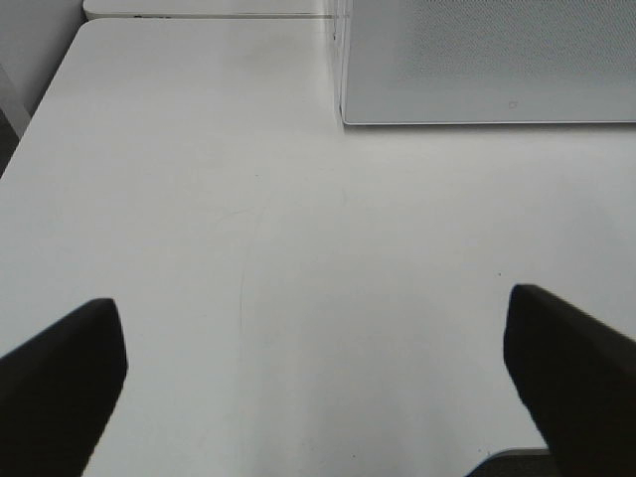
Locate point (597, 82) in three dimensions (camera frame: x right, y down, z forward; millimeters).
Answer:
(284, -135, 499)

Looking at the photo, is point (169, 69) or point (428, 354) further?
point (169, 69)

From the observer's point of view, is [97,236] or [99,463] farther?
[97,236]

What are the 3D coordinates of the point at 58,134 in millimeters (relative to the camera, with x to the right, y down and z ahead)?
(-282, -90, 541)

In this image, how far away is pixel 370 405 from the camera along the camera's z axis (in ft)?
1.16

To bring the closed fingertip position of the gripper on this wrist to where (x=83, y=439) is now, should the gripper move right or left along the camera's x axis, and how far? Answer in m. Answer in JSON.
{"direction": "left", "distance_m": 0.048}

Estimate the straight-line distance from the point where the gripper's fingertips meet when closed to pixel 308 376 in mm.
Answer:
261

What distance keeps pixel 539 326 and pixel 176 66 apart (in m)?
0.60

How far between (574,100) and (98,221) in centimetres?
49.2

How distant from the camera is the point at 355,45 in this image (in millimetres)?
457

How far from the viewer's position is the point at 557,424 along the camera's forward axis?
0.10 m

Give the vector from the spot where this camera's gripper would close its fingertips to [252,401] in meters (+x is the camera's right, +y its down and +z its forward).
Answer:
(-0.045, 0.101, 0.233)

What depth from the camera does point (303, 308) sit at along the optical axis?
0.40m

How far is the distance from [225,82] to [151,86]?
88 mm

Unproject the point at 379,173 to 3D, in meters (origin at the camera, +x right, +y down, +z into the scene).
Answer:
(0.065, -0.045, 0.503)

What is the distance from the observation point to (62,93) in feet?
1.93

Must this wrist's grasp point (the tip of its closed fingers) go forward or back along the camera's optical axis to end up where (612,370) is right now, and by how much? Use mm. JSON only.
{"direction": "back", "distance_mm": 38}

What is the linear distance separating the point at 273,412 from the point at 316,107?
34.9cm

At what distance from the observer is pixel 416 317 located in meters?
0.40

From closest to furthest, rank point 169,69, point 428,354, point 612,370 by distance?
point 612,370 → point 428,354 → point 169,69

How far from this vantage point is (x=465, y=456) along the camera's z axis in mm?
332

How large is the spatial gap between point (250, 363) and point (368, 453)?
0.345ft

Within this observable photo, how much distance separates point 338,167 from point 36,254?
29.2 cm

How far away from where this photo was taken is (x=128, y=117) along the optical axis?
560mm

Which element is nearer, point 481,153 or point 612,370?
point 612,370

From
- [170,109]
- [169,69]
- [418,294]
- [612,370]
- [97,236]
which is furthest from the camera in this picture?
[169,69]

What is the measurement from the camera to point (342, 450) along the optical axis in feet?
1.09
